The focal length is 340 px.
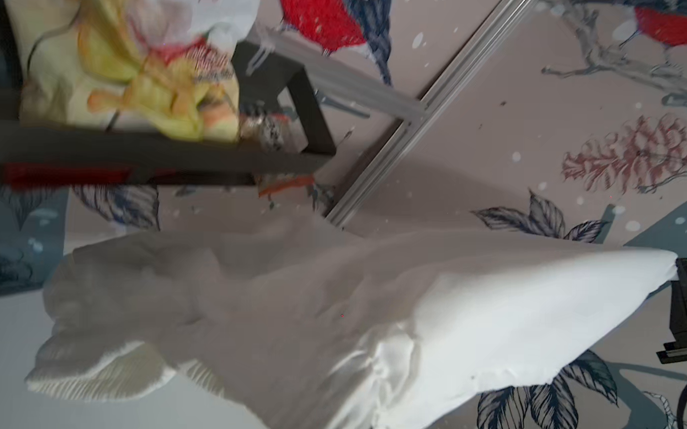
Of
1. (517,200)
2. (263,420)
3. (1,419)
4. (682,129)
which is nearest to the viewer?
(263,420)

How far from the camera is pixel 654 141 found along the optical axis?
20.41 inches

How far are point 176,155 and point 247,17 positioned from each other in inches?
4.46

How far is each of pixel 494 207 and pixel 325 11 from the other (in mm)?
453

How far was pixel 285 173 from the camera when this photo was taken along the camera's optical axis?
349 mm

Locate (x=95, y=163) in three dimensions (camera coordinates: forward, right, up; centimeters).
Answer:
(21.6, -15.8, 3.0)

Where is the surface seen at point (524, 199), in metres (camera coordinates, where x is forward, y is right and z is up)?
(0.633, 0.337, 0.024)

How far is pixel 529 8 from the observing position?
0.599 meters

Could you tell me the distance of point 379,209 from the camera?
2.686 ft

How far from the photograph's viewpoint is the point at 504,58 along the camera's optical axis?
630 mm

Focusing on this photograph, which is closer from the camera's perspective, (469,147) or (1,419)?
(1,419)

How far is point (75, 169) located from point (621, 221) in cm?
70.8

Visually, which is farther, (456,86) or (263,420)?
(456,86)

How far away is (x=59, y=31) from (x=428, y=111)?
610 millimetres

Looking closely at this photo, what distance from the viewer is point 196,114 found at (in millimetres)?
256

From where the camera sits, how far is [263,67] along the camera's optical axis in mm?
376

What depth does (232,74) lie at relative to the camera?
0.283m

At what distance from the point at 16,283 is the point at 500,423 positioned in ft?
2.882

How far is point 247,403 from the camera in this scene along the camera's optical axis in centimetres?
7.7

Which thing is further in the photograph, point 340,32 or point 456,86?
point 456,86

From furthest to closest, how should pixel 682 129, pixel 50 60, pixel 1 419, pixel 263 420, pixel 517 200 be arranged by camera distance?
pixel 517 200, pixel 682 129, pixel 1 419, pixel 50 60, pixel 263 420

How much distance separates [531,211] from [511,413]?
0.393m

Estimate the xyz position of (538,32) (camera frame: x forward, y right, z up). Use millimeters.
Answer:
(595, 333, 289)
